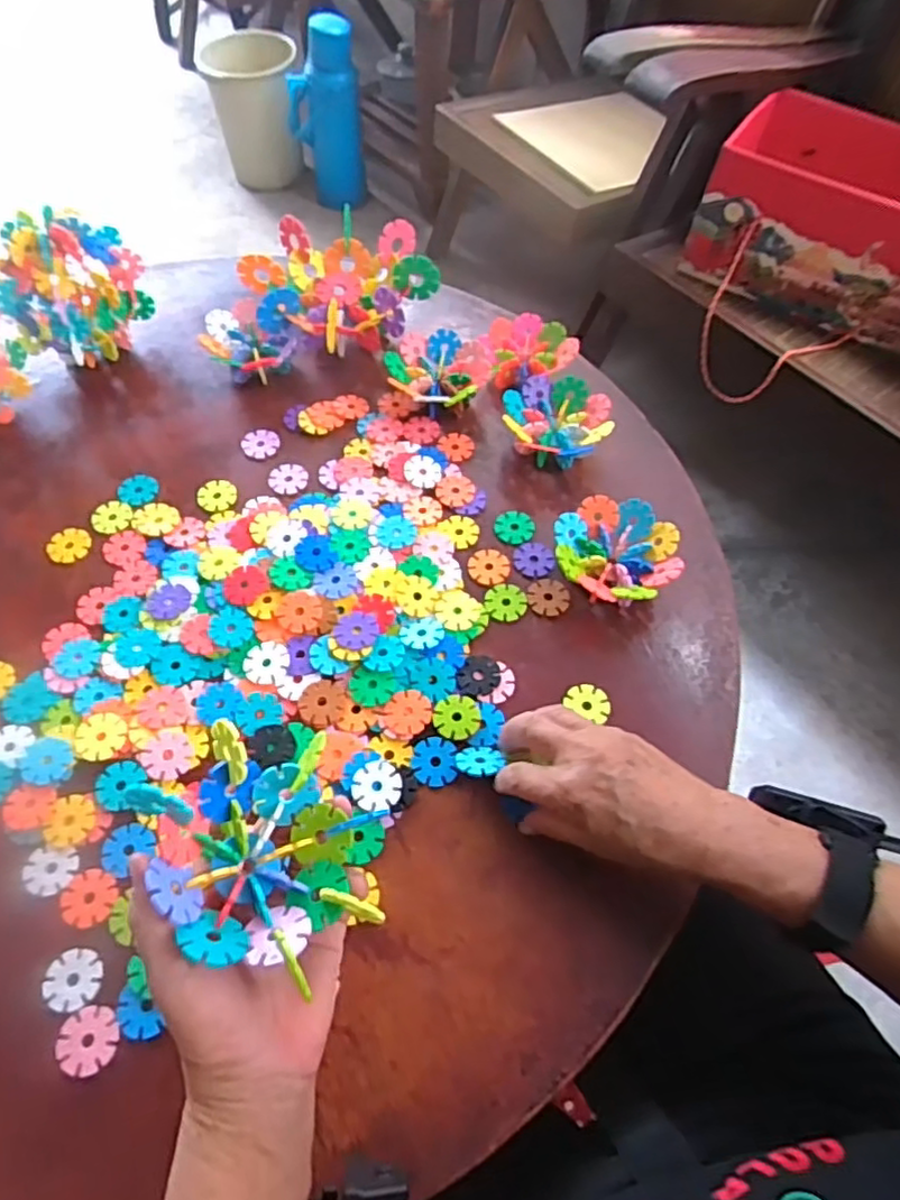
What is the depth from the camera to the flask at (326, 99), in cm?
155.6
